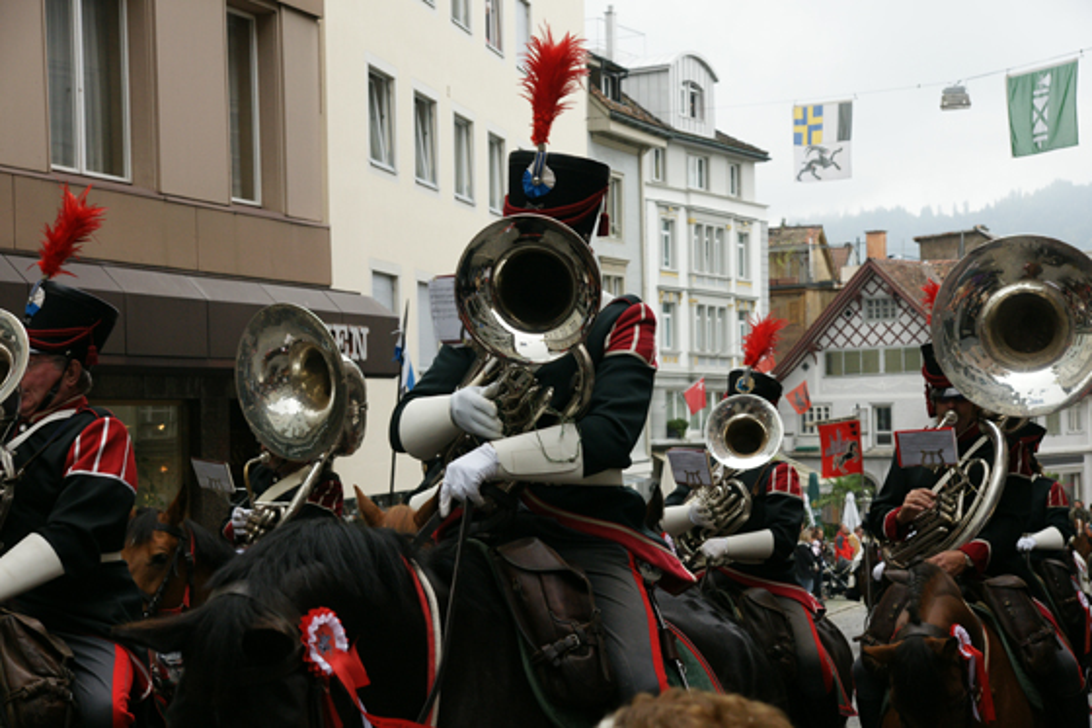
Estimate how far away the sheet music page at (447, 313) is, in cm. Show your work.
Endpoints: (439, 275), (450, 344)
True size ≈ 35.1 cm
Size in the image = √((450 − 439)² + (344 − 275)²) = 70 px
Focal length ≈ 1350 px
Depth = focal length × true size ÷ size in the image = 1350 × 35.1 ÷ 70 = 676.9 cm
